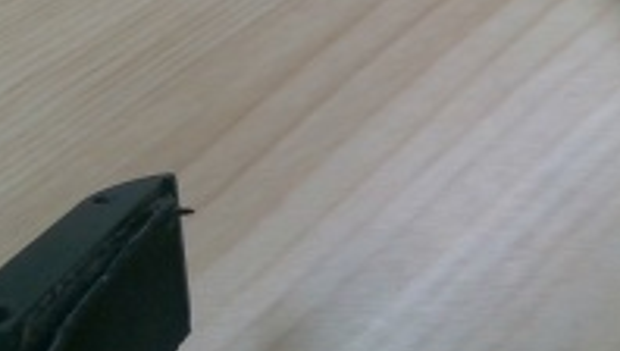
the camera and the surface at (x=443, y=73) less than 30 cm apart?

yes

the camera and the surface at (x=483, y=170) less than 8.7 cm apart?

no

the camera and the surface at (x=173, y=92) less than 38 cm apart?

yes

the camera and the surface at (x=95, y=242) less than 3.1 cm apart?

no

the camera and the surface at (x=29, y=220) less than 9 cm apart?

no

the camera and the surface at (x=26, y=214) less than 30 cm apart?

yes

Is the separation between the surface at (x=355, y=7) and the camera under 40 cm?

yes

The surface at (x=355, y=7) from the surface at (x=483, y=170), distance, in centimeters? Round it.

5

